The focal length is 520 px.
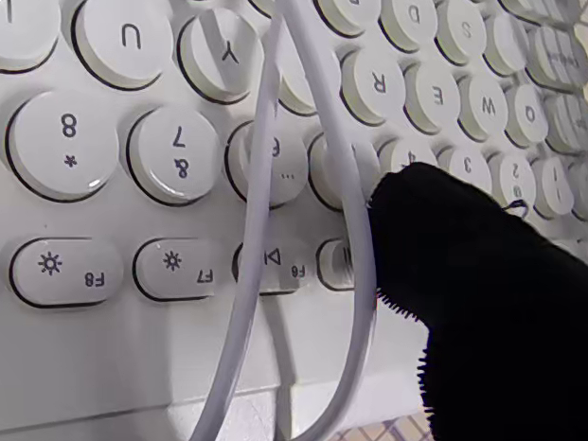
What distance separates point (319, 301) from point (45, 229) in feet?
0.18

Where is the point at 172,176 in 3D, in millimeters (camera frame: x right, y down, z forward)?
(-21, -7, 86)

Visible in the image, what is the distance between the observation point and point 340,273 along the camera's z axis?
0.348 feet

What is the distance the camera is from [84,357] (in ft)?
0.24

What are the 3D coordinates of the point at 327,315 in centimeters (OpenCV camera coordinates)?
(0.6, 1.9, 10.5)

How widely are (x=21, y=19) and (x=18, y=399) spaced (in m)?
0.06

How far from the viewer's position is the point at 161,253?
0.274 ft

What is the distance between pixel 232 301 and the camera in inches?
3.59

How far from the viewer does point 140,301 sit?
8.1 centimetres

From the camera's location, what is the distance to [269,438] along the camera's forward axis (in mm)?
91

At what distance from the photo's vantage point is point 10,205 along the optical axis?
7.0 centimetres

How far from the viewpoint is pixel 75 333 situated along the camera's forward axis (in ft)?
0.24

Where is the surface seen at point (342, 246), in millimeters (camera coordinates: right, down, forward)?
(9, 5, 106)

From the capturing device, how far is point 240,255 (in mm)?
94
